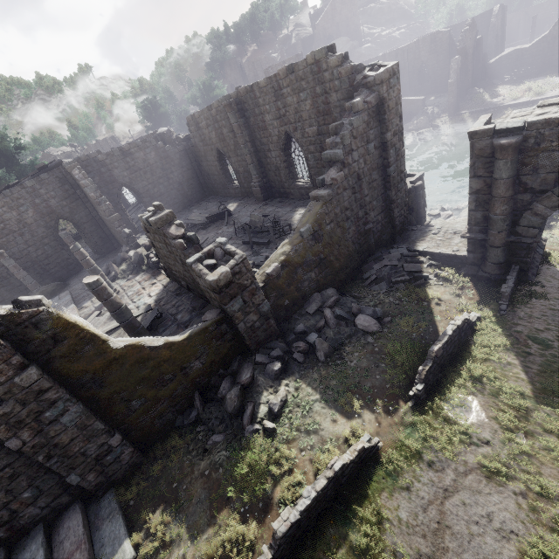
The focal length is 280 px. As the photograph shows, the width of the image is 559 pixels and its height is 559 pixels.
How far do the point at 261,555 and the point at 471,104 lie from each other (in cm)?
4577

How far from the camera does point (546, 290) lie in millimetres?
9648

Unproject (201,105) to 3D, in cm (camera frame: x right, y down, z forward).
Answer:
(-2009, -4477, 7181)

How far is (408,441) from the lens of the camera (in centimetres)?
647

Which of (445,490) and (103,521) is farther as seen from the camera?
(103,521)

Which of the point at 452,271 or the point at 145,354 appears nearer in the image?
the point at 145,354

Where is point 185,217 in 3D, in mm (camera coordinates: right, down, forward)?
(-8209, -5384, 24438)

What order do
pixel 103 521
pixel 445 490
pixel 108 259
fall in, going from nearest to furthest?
pixel 445 490
pixel 103 521
pixel 108 259

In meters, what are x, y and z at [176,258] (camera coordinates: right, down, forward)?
(-4.06, -0.81, 11.06)

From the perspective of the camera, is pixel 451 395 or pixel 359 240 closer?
pixel 451 395

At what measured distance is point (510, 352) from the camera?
7797 millimetres

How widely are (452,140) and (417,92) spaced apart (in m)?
18.1

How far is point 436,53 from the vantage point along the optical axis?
40031 millimetres

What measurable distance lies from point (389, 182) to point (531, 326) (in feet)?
26.0

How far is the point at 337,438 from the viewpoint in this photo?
7211 millimetres

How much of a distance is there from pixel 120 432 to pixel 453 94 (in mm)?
43727

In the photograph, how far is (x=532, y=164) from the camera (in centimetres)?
841

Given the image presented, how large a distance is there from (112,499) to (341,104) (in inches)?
650

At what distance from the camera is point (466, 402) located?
6.86 metres

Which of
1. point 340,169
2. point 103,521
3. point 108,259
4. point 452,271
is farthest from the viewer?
point 108,259

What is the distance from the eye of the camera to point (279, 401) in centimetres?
820

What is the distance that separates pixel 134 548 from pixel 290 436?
4.26m

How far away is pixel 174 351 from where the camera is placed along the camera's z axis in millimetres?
8195
